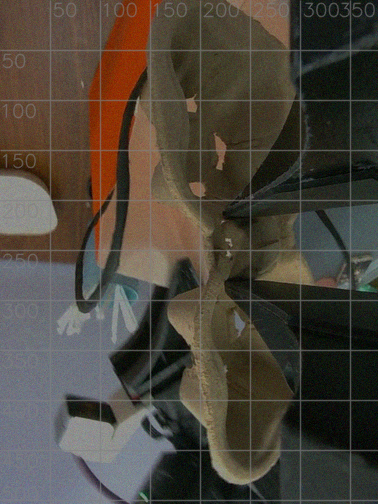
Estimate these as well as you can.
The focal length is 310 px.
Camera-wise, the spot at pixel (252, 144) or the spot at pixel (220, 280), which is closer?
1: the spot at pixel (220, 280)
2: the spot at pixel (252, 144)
1
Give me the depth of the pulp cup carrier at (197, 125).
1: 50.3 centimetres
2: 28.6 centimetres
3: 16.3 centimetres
3
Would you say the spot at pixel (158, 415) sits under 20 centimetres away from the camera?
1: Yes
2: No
2
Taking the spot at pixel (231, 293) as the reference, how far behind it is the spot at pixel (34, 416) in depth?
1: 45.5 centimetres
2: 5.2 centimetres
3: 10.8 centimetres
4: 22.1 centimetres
1
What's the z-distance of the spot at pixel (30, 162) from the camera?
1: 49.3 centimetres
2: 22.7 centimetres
1
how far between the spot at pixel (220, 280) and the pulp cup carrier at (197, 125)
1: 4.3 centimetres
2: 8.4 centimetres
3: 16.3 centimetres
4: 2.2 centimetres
2
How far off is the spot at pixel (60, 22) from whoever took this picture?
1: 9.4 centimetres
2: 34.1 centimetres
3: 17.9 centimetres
2
